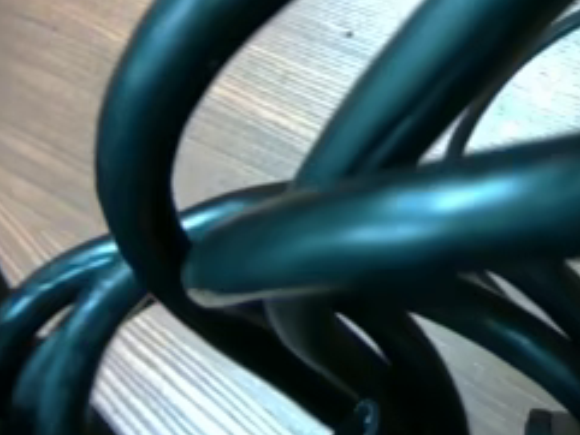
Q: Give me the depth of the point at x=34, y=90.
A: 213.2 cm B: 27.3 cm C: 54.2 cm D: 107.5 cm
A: C: 54.2 cm
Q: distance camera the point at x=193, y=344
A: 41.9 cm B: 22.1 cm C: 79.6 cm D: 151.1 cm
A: A: 41.9 cm
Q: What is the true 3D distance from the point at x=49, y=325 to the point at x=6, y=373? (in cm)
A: 0.8 cm
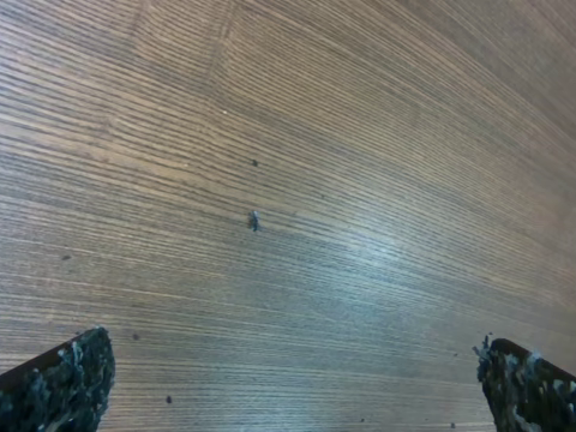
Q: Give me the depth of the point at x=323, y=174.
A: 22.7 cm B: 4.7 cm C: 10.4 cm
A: A: 22.7 cm
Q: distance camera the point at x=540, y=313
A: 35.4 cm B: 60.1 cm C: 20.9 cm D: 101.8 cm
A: A: 35.4 cm
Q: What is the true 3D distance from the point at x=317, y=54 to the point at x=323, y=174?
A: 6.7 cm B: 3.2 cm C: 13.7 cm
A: A: 6.7 cm
